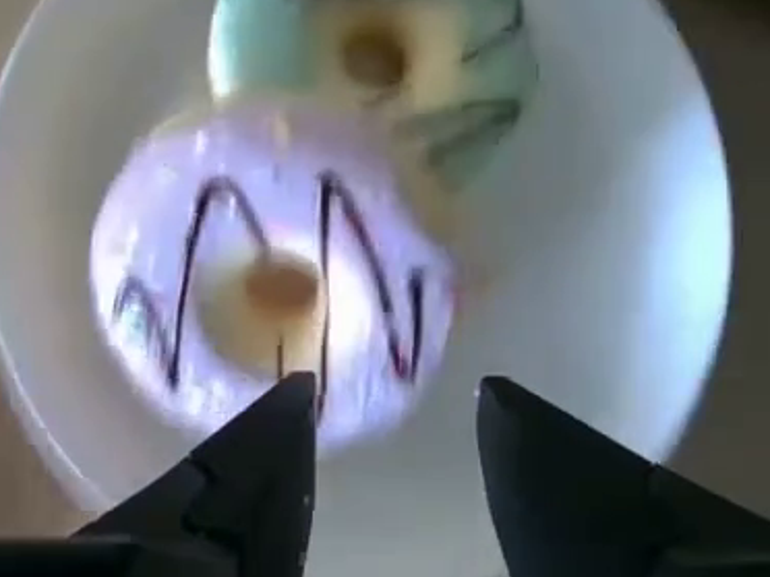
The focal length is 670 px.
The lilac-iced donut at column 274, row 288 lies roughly 1.6 in from the fingertips.
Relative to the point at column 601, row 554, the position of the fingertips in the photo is higher.
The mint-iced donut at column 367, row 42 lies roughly 3.9 in from the fingertips.
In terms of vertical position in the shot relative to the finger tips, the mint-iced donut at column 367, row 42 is further up.
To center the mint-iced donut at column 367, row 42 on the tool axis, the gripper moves 0.2 in left and 2.3 in up.
